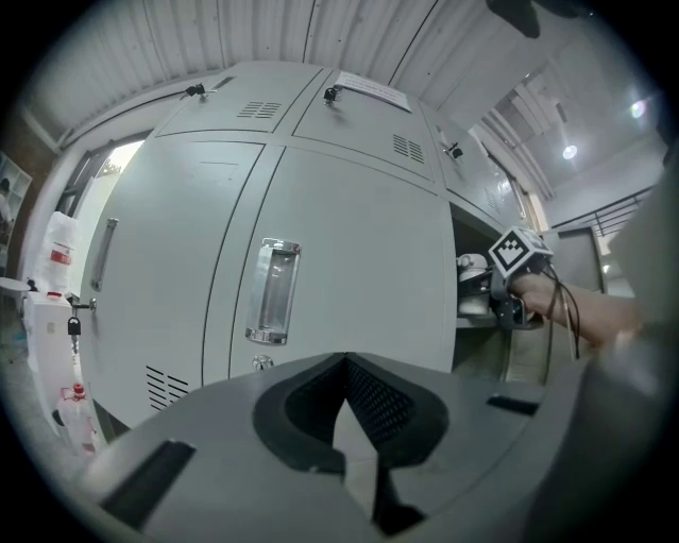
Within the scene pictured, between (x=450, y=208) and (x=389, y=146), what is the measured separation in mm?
159

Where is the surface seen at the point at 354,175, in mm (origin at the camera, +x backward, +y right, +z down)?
(-206, 21, -135)

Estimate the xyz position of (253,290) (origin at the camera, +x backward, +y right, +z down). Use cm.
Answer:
(-15.0, -8.6, 1.9)

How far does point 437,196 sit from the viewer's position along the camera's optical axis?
244 millimetres

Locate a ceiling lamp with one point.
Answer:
(571,151)

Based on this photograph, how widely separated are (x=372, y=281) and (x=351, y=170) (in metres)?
0.159

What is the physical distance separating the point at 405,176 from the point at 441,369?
302mm

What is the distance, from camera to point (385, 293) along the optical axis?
0.601 ft

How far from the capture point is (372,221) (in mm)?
197

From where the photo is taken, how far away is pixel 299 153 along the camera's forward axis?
193mm

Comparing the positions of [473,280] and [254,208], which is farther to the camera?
[473,280]

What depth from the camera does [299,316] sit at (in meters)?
0.156

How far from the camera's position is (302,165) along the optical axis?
0.190 m

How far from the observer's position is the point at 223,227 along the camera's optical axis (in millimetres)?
152

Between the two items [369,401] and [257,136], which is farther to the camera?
[257,136]

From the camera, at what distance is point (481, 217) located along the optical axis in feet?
0.907

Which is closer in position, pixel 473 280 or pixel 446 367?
pixel 446 367

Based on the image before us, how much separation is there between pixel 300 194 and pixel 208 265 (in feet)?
0.427
